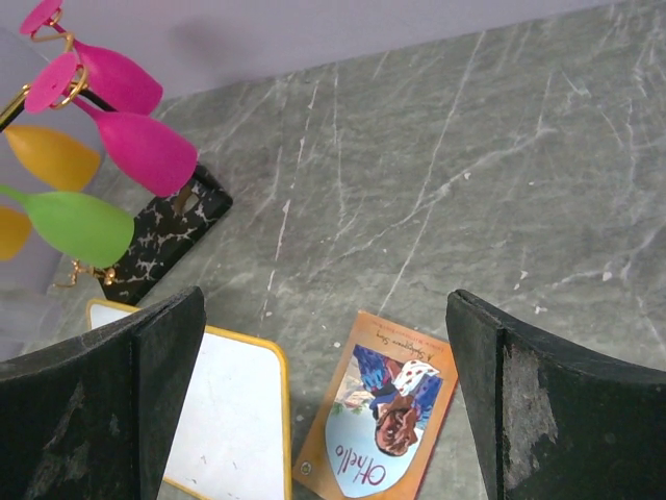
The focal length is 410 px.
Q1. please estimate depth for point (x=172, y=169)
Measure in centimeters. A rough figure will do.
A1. 50

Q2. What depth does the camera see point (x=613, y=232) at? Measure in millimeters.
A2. 425

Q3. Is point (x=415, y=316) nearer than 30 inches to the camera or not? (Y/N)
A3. Y.

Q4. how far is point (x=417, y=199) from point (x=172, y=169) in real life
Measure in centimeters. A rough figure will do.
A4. 31

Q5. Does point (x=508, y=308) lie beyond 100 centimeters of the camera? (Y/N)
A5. N.

